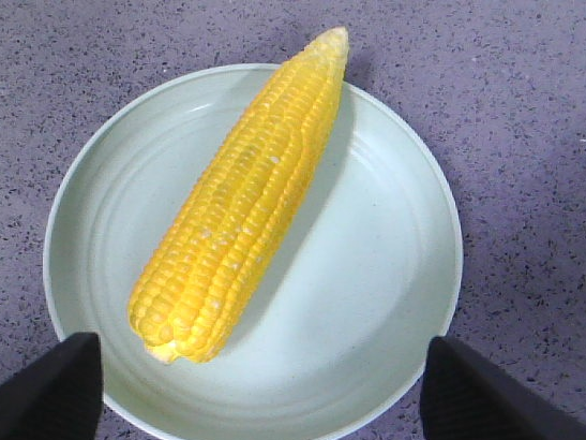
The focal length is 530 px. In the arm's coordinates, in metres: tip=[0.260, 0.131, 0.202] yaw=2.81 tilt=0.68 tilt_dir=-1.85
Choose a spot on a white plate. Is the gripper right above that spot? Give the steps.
White plate: pixel (325, 349)
Spot straight below the gripper: (270, 389)
Gap right in the picture ≈ 0.026 m
Gap up in the picture ≈ 0.019 m
Picture right, in the arm's axes = (cos(yaw), sin(yaw)) = (cos(2.81), sin(2.81)) = (-0.946, 0.326)
Picture up, in the arm's axes = (-sin(yaw), cos(yaw)) = (-0.326, -0.946)
Move = gap right × picture right + gap up × picture up = 0.026 × (-0.946, 0.326) + 0.019 × (-0.326, -0.946) = (-0.031, -0.009) m
Target = tip + move = (0.260, 0.131) + (-0.031, -0.009) = (0.229, 0.122) m
Distance to move = √((-0.031)² + (-0.009)²) = 0.032 m
Lined up (within 0.02 m)? 0.032 ≥ 0.02, so no
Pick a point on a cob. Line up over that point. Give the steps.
Cob: pixel (196, 284)
Spot straight below the gripper: (270, 389)
Gap right in the picture ≈ -0.029 m
Gap up in the picture ≈ 0.040 m
Picture right, in the arm's axes = (cos(yaw), sin(yaw)) = (cos(2.81), sin(2.81)) = (-0.946, 0.326)
Picture up, in the arm's axes = (-sin(yaw), cos(yaw)) = (-0.326, -0.946)
Move = gap right × picture right + gap up × picture up = -0.029 × (-0.946, 0.326) + 0.040 × (-0.326, -0.946) = (0.014, -0.047) m
Target = tip + move = (0.260, 0.131) + (0.014, -0.047) = (0.274, 0.084) m
Distance to move = √(0.014² + (-0.047)²) = 0.049 m
Lined up before the move (within 0.02 m)? 0.049 ≥ 0.02, so no
